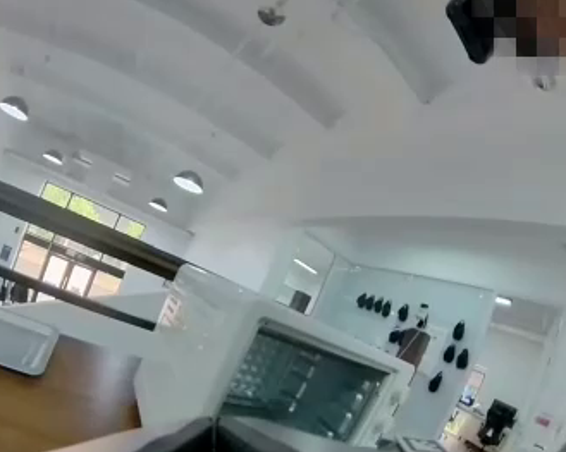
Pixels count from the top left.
[request] Depth order question: does the spot at pixel (353, 208) come after the spot at pixel (253, 107) going away from the camera?
[reply] no
[request] Which of the spot at pixel (429, 226) and the spot at pixel (131, 404) is the camera farther from?
[reply] The spot at pixel (429, 226) is the farther one.
[request] How far from the camera would you say the spot at pixel (209, 370) is in meters?
[reply] Estimated at 0.23 m.
[request] Find the depth of the spot at pixel (92, 64). Measure in meters.
[reply] 3.41 m from the camera.
[request] how far the spot at pixel (253, 107) from the spot at pixel (131, 404)
Measure in meters.
[reply] It's about 4.36 m.
[request] Guess how far the spot at pixel (43, 83) is from the lens. Measure in meters.
[reply] I'd say 3.64 m.
[request] Tell me how far it is between the spot at pixel (43, 83) and the spot at pixel (209, 370). Measure in meters.
[reply] Roughly 6.37 m.
